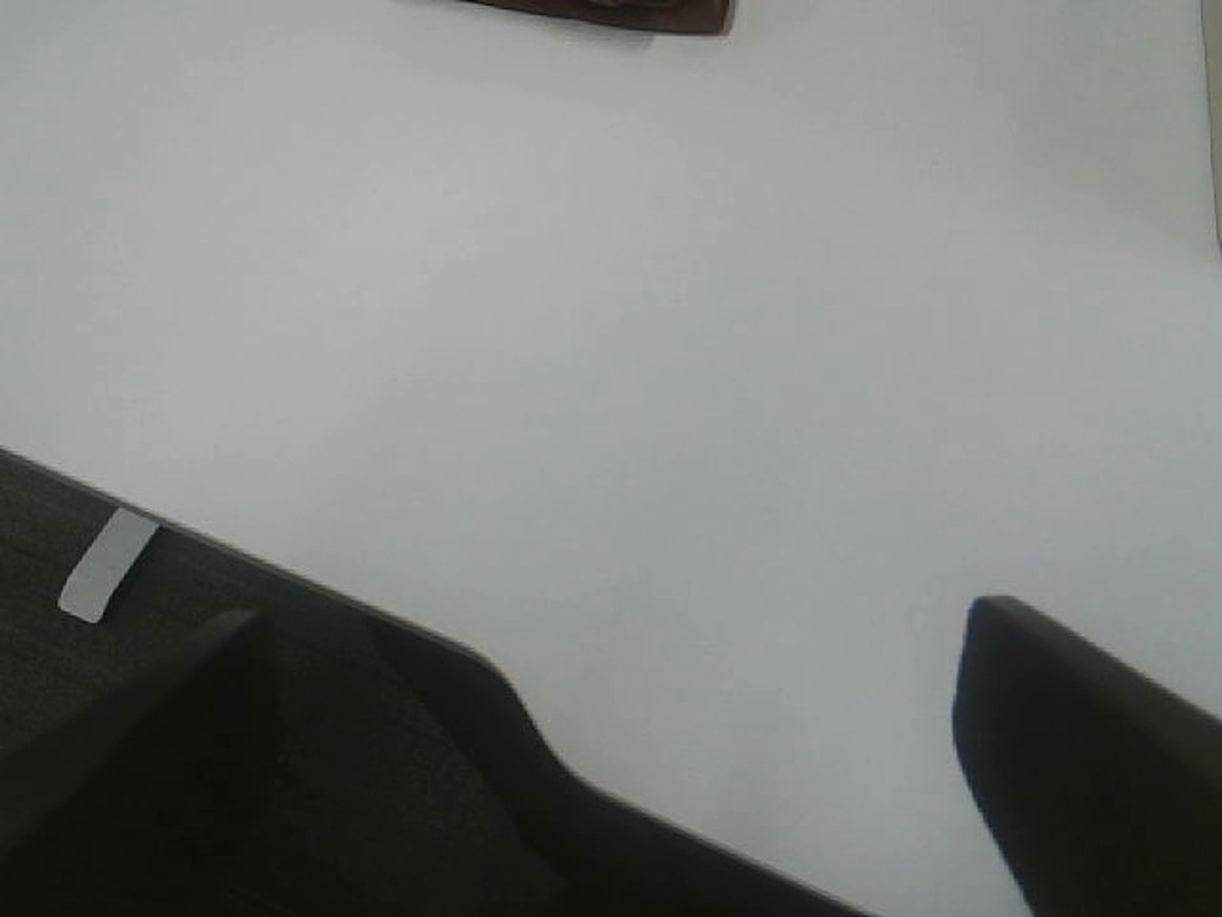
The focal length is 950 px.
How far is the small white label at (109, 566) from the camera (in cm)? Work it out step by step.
Physical span ≈ 6.3 cm
Edge pixels: (85, 551), (124, 576)
Span in pixels = √((124 - 85)² + (576 - 551)²) = 46 px
Depth = focal length × physical span / span in pixels = 950 × 6.3 / 46 = 130.1 cm
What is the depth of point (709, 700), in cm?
33.4
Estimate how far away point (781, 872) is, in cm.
30.9
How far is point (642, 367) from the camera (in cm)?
39.6
